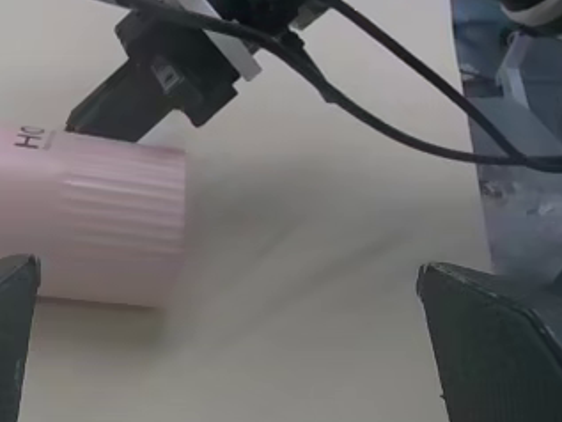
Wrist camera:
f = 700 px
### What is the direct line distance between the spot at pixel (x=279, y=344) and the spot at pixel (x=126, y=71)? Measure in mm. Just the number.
152

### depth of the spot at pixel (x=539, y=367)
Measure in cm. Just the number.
7.5

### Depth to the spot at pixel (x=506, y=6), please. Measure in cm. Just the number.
36.1

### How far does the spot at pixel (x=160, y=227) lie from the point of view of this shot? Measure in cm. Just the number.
29.9

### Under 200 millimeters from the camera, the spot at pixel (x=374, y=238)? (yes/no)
no

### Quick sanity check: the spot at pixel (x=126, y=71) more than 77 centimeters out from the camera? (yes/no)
no

